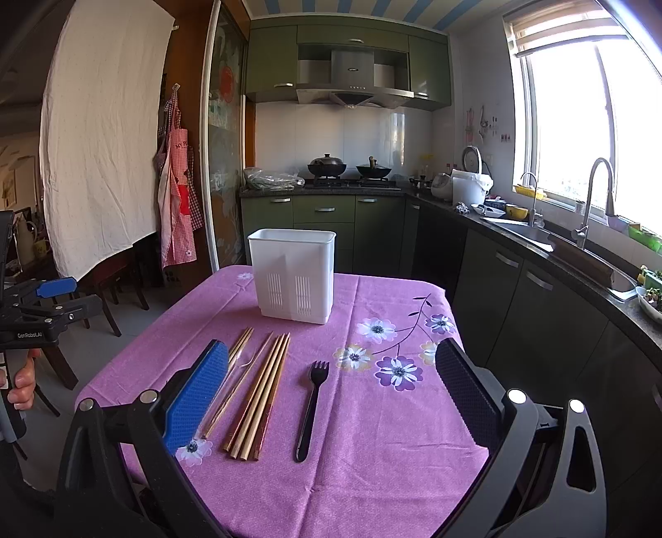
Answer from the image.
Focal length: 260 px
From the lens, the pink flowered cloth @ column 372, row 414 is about 0.28 meters away.
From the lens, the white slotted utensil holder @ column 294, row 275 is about 0.42 meters away.
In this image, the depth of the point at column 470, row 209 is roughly 1.20 meters.
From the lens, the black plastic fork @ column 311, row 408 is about 0.29 meters away.
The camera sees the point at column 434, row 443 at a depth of 0.23 meters.
